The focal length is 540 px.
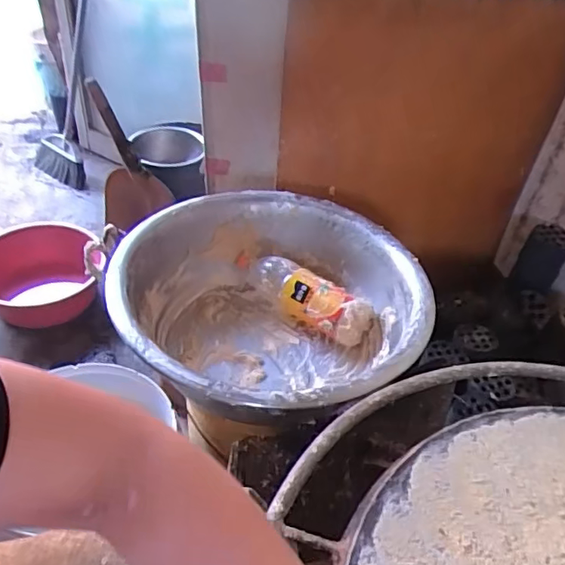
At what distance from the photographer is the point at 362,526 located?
537mm

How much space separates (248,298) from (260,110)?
40.0 cm

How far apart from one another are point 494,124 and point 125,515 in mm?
1199

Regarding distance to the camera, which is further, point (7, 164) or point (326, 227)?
point (7, 164)

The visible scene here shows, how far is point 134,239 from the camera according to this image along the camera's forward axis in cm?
86.3

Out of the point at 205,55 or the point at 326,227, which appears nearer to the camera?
the point at 326,227

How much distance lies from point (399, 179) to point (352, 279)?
15.71 inches

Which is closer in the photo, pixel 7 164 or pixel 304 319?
pixel 304 319

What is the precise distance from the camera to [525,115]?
123.2 centimetres

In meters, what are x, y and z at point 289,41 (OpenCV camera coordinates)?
(0.014, -0.465, 1.048)

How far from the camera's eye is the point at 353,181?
1.299m

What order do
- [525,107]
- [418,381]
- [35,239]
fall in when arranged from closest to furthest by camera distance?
1. [418,381]
2. [525,107]
3. [35,239]

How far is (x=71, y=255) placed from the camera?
148.5cm

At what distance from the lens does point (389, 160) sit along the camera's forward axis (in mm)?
1266

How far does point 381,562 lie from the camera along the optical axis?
20.11 inches

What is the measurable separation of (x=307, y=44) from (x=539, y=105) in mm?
556

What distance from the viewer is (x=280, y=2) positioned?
0.936m

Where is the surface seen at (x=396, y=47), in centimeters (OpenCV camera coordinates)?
(22.2, -46.0, 106.0)

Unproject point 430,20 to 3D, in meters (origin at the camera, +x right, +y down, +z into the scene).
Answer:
(0.282, -0.498, 1.031)

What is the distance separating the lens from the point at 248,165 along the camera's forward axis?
1232 millimetres

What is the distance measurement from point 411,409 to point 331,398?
282 millimetres

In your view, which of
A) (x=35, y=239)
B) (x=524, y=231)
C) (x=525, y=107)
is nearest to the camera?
(x=525, y=107)

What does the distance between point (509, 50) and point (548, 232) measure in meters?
0.401
